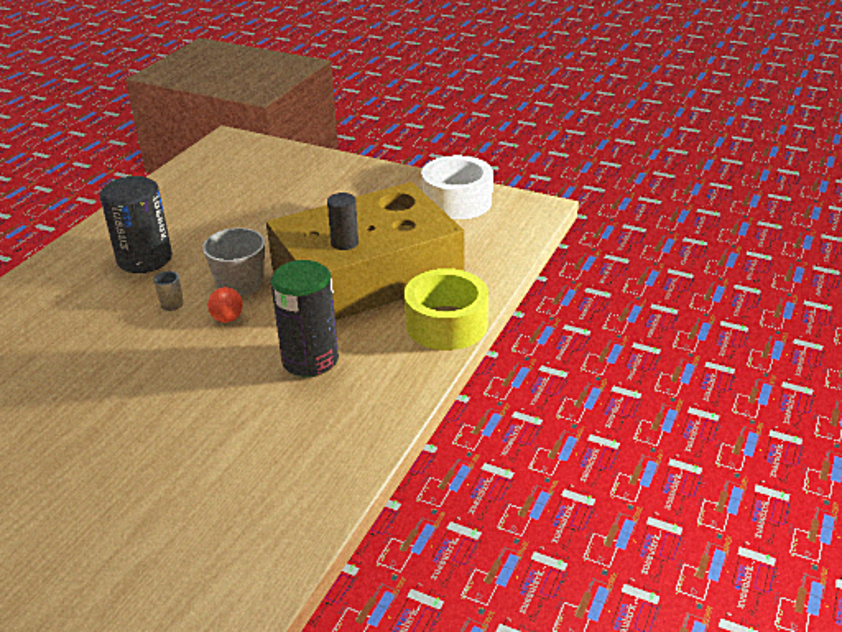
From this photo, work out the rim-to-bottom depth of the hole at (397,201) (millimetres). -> 23
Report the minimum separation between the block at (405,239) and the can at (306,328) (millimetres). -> 31
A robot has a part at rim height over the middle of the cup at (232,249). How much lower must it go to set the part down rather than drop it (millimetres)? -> 52
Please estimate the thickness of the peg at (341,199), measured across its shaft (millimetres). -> 34
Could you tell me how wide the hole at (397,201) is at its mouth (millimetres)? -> 48
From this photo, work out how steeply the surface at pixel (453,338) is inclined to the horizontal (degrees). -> 90
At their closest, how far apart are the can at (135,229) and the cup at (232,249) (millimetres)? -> 73
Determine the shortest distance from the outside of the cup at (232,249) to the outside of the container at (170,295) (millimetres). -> 39
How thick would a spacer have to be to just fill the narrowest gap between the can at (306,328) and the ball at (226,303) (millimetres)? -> 84
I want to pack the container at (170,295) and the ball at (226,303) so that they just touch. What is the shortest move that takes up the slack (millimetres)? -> 46
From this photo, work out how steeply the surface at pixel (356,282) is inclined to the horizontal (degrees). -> 90
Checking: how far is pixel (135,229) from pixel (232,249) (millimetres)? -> 124
